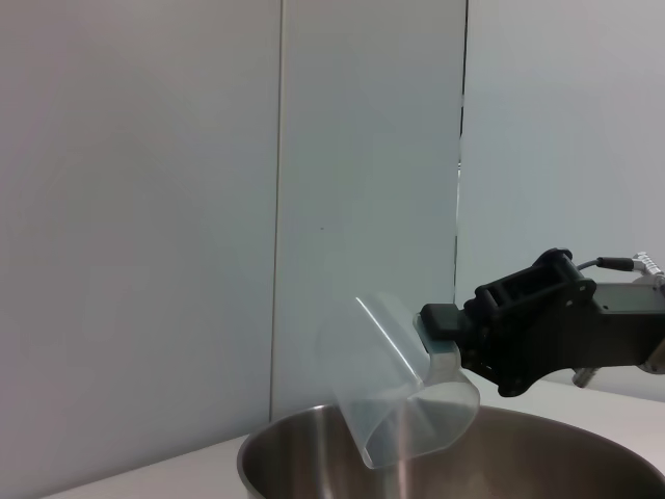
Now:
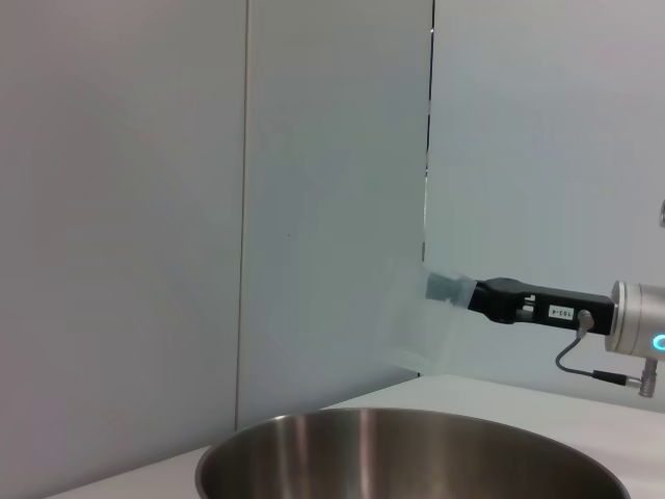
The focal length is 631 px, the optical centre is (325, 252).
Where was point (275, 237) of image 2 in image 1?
[309, 231]
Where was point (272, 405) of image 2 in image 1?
[306, 397]
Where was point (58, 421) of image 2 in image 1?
[100, 409]
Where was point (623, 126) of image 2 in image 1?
[663, 118]
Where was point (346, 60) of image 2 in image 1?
[380, 54]
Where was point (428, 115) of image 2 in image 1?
[461, 109]
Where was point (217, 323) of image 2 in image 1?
[252, 315]
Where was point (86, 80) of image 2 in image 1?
[128, 75]
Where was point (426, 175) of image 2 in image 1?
[459, 168]
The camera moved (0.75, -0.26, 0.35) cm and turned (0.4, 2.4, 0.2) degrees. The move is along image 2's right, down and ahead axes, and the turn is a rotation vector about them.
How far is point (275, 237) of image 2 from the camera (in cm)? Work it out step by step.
In image 1: (309, 231)
Lens distortion: small
Without the rotation = (309, 231) rotated by (-0.4, -2.4, -0.2) degrees = (282, 235)
Parallax in x = 282 - 275 = 7 px, too small to triangulate
Depth ~ 69.2 cm
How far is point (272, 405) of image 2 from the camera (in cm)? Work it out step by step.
In image 1: (306, 397)
Lens distortion: small
Without the rotation = (306, 397) rotated by (-0.4, -2.4, -0.2) degrees = (280, 402)
Parallax in x = 280 - 272 = 8 px, too small to triangulate
Depth ~ 70.4 cm
